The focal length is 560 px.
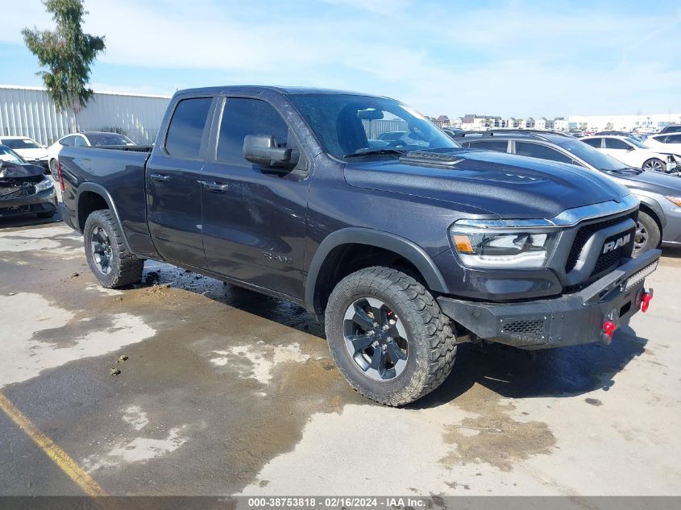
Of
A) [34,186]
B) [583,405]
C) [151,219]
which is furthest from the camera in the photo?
[34,186]

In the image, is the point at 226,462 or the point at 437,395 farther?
the point at 437,395

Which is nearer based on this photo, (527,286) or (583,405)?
(527,286)

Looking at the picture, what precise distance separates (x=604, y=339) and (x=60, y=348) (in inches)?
157

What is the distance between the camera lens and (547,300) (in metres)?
3.06

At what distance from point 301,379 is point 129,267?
2.78m

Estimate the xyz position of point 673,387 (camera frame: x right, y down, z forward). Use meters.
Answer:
(2.29, 0.92, 3.85)

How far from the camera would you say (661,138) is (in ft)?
71.0

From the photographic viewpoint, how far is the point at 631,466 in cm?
294

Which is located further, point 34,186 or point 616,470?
point 34,186

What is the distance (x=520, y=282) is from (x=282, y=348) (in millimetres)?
2186

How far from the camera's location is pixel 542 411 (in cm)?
354

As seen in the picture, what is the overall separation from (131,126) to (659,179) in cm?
2708

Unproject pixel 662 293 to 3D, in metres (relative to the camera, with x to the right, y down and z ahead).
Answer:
(3.53, 0.43, 6.14)

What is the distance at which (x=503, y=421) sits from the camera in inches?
134

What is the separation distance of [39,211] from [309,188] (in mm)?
8678

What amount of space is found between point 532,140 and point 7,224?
9.44m

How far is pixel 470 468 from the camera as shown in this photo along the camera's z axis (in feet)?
9.61

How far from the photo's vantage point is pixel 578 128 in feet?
224

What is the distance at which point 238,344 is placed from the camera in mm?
4602

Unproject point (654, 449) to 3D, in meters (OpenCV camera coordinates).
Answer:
(1.74, 1.08, 3.11)

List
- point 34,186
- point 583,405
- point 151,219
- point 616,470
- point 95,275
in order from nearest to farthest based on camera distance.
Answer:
point 616,470 < point 583,405 < point 151,219 < point 95,275 < point 34,186

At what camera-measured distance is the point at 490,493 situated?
2723 mm
